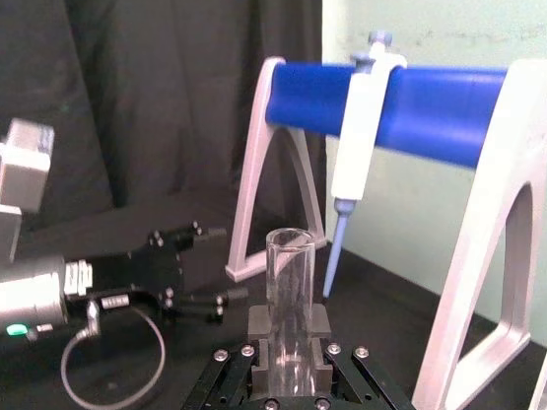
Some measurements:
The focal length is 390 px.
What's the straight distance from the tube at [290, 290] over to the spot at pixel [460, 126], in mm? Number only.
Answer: 214
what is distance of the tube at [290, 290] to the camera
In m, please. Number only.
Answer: 0.138
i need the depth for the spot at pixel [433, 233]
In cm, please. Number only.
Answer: 83.7
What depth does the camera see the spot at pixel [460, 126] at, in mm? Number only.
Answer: 284
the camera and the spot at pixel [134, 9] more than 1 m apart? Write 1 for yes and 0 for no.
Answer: 0
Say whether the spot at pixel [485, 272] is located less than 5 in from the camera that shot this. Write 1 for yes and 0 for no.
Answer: 0
